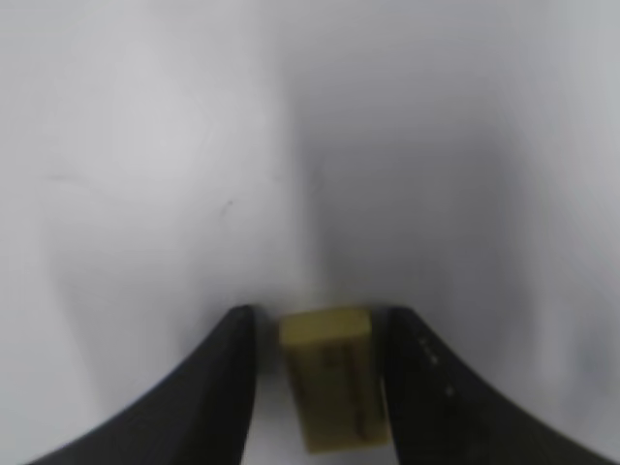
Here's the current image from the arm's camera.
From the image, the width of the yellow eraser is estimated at 2.0 cm.
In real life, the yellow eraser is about 3.4 cm long.
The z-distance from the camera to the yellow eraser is 10.6 cm.
